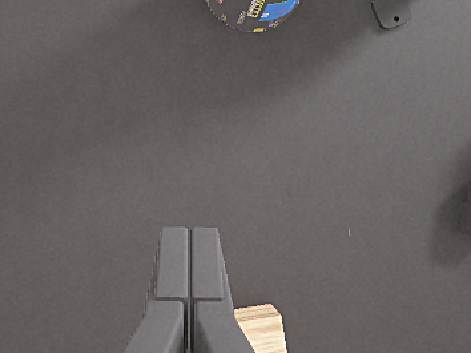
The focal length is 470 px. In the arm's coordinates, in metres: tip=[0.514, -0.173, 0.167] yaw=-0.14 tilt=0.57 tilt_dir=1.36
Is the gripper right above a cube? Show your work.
Cube: pixel (265, 335)
Where the gripper would land: (176, 217)
Error right in the picture ~ 0.049 m
Error up in the picture ~ -0.063 m
Picture right, in the arm's axes = (cos(yaw), sin(yaw)) = (cos(-0.14), sin(-0.14)) = (0.990, -0.140)
Picture up, in the arm's axes = (-sin(yaw), cos(yaw)) = (0.140, 0.990)
Move = error right * picture right + error up * picture up = 0.049 * (0.990, -0.140) + (-0.063) * (0.140, 0.990) = (0.040, -0.069) m
New position = tip + move = (0.514, -0.173) + (0.040, -0.069) = (0.554, -0.242) m
Length of the move = sqrt(0.040**2 + (-0.069)**2) = 0.080 m
Lined up (within 0.02 m)? 0.080 >= 0.02, so no
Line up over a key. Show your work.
Key: pixel (386, 1)
Where the gripper would land: (176, 217)
Error right in the picture ~ 0.140 m
Error up in the picture ~ 0.142 m
Picture right, in the arm's axes = (cos(yaw), sin(yaw)) = (cos(-0.14), sin(-0.14)) = (0.990, -0.140)
Picture up, in the arm's axes = (-sin(yaw), cos(yaw)) = (0.140, 0.990)
Move = error right * picture right + error up * picture up = 0.140 * (0.990, -0.140) + 0.142 * (0.140, 0.990) = (0.158, 0.121) m
New position = tip + move = (0.514, -0.173) + (0.158, 0.121) = (0.672, -0.052) m
Length of the move = sqrt(0.158**2 + 0.121**2) = 0.199 m
Already lined up (within 0.02 m)? 0.199 >= 0.02, so no
